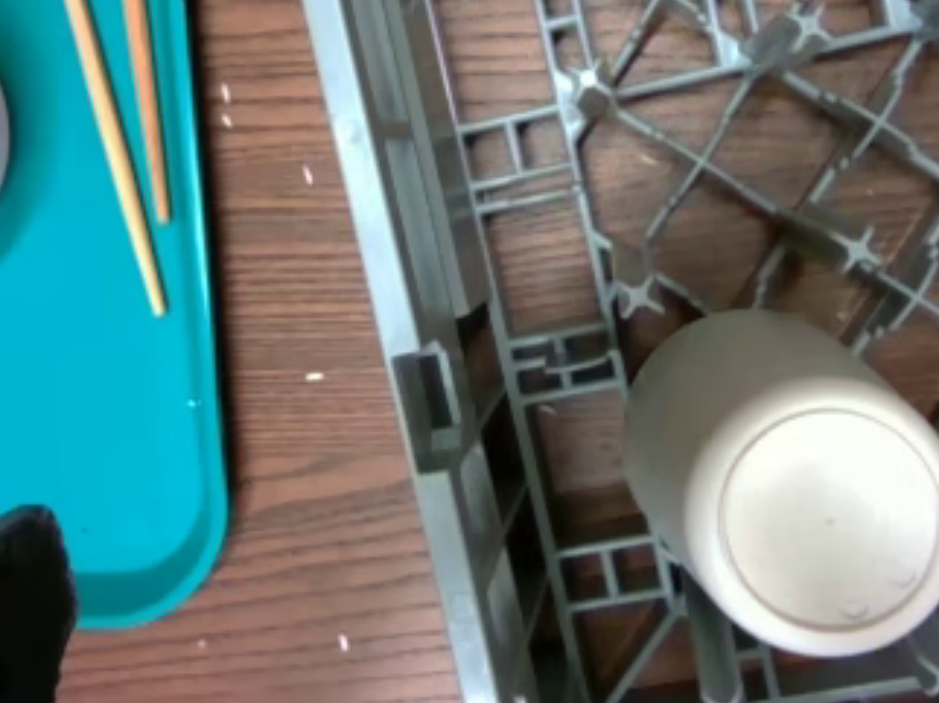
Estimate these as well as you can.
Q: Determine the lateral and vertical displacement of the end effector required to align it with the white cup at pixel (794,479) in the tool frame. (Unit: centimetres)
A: right by 5.3 centimetres, down by 5.1 centimetres
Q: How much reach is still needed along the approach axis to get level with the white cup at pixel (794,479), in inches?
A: 2.9 inches
